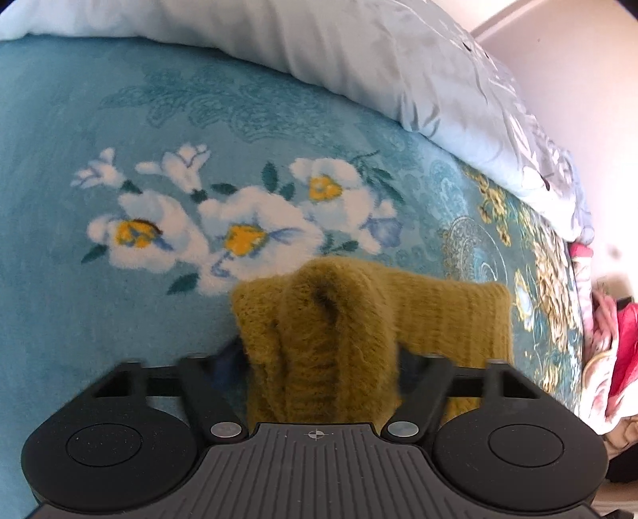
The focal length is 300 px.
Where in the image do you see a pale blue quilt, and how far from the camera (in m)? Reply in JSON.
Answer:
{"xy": [359, 60], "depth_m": 0.219}

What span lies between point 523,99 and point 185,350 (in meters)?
1.485

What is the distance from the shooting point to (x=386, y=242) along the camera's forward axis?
229 mm

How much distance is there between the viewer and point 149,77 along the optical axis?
157mm

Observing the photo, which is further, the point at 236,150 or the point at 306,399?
the point at 236,150

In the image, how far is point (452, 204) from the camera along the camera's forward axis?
29.9 centimetres

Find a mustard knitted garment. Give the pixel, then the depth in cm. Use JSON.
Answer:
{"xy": [439, 315], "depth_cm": 15.1}

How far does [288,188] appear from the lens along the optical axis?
196 mm

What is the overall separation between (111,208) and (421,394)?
16.8 cm

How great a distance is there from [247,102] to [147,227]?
4.91 inches

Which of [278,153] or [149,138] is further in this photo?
[278,153]

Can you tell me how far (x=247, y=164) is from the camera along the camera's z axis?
0.184 metres

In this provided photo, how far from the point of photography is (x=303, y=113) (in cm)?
22.2

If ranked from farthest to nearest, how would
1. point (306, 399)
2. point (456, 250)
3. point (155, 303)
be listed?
1. point (456, 250)
2. point (155, 303)
3. point (306, 399)

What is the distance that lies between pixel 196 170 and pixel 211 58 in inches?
4.62

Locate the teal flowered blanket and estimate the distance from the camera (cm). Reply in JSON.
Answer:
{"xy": [119, 119], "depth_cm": 14.2}

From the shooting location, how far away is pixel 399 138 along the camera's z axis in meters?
0.281

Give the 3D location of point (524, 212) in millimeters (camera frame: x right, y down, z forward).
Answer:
(386, -118, 450)

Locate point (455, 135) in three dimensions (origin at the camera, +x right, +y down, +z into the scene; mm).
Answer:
(160, -162, 292)

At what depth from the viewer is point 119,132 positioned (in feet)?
0.463
